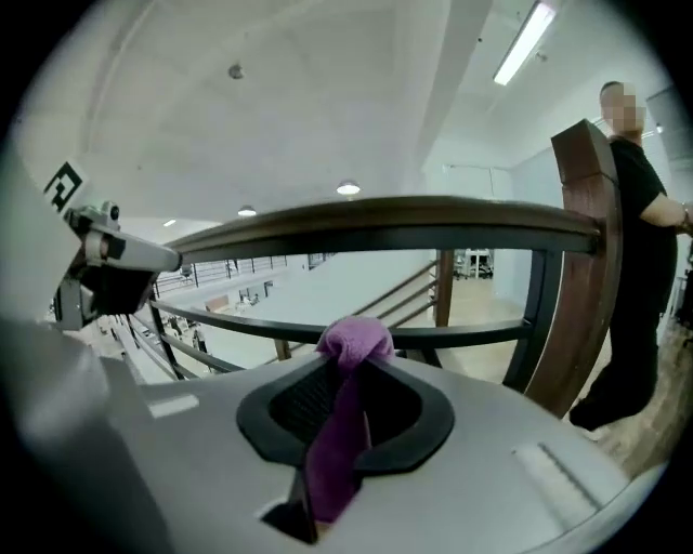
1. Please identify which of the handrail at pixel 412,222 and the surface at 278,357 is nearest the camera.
handrail at pixel 412,222
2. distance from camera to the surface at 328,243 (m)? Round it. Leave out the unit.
0.26
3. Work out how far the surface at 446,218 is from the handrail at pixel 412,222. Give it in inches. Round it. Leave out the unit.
2
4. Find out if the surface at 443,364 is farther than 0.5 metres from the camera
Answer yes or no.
Yes
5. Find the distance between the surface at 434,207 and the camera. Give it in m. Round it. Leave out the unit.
0.20
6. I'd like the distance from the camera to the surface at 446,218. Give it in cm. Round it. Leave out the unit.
20
